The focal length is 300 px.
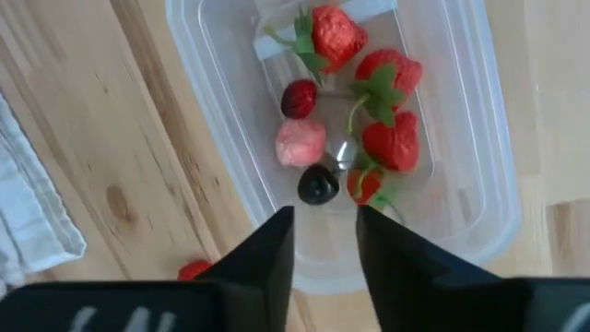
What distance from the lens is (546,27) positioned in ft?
0.51

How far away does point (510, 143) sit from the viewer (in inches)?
6.89

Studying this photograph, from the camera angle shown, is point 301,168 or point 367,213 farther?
point 301,168

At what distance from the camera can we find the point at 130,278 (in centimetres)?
25.3

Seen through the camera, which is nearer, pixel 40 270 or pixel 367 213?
pixel 367 213

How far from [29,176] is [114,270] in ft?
0.32

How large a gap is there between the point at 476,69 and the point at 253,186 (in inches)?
6.03

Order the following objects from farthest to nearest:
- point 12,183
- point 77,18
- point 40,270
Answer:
point 40,270 → point 12,183 → point 77,18

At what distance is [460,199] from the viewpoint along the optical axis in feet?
0.62

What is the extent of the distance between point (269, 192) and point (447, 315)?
0.16m

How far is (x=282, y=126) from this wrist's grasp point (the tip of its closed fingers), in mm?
81

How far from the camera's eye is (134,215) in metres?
0.23

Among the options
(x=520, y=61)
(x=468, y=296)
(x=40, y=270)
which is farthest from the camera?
(x=40, y=270)

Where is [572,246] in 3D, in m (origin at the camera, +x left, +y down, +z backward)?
(-0.173, 0.051, -0.188)

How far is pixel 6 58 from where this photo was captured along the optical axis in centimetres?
20.7

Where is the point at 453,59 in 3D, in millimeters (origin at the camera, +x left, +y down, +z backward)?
(-85, -60, -166)

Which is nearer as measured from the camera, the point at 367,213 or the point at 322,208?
the point at 367,213

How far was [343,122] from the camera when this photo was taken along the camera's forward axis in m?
0.18

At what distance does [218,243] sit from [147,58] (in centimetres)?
13.9

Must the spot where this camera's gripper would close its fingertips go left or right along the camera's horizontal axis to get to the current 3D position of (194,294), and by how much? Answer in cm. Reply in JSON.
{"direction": "left", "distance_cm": 2.3}

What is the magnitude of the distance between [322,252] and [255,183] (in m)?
0.07

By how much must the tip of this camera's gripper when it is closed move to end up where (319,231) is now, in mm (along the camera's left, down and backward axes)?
(-3, 27, -102)

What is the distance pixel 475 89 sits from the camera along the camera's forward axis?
0.17m

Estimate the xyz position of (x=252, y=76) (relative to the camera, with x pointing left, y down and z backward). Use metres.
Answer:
(0.030, -0.056, -0.182)

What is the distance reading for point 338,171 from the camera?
186 millimetres

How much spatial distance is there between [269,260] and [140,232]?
0.21 m

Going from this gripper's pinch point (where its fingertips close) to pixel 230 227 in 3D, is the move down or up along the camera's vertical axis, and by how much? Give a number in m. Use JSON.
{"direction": "down", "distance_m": 0.027}
